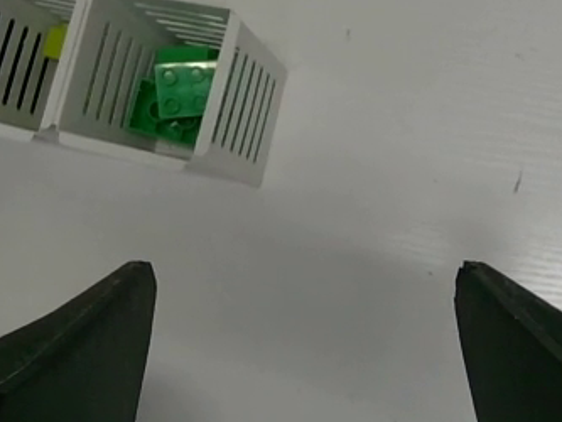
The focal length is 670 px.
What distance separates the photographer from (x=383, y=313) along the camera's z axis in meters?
0.383

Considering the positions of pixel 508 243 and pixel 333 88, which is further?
pixel 333 88

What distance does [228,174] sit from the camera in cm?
35.3

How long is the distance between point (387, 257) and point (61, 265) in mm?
211

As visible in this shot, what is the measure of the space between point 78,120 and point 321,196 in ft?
0.472

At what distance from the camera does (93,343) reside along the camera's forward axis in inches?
4.33

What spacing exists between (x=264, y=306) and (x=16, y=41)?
0.712 feet

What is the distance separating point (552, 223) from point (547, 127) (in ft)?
0.178

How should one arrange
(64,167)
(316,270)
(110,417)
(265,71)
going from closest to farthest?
(110,417), (265,71), (316,270), (64,167)

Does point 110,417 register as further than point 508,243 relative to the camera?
No

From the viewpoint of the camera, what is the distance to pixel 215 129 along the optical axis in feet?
1.050

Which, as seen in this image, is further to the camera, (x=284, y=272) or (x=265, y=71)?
(x=284, y=272)

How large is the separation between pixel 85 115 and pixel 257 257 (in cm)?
13.0

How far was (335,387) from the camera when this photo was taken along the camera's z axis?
38.7 centimetres

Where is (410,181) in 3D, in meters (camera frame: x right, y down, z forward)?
(0.076, -0.017, 0.383)

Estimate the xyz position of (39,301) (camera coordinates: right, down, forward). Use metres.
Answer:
(-0.156, 0.058, 0.442)

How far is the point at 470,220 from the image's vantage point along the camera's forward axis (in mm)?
373

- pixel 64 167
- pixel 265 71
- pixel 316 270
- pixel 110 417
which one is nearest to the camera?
pixel 110 417

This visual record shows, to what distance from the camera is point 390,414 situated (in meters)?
0.378

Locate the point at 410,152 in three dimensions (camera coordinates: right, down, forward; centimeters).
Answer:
(7.6, -3.4, 38.4)

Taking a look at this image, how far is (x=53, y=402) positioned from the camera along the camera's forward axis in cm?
9.4

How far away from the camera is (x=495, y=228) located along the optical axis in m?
0.369

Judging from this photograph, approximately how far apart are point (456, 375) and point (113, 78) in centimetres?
25.0
